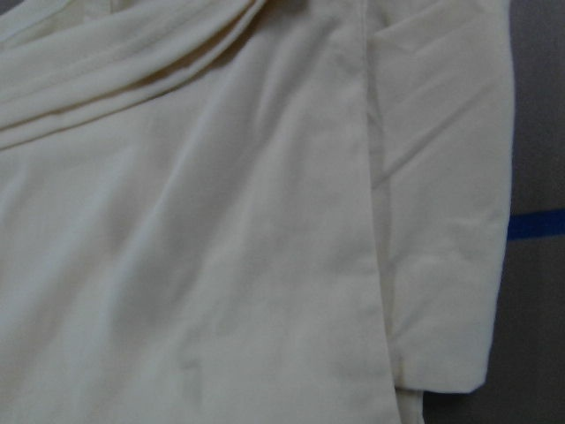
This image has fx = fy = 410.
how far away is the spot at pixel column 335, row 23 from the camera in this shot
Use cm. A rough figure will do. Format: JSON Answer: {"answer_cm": 18}
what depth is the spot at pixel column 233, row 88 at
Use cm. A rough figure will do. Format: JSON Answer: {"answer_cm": 19}
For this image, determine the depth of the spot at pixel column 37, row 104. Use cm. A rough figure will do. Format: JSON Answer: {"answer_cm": 22}
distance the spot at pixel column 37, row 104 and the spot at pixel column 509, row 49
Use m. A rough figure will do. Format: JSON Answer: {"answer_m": 0.23}
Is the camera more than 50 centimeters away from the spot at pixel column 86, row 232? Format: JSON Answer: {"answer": false}
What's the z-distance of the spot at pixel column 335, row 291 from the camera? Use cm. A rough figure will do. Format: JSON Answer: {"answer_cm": 18}
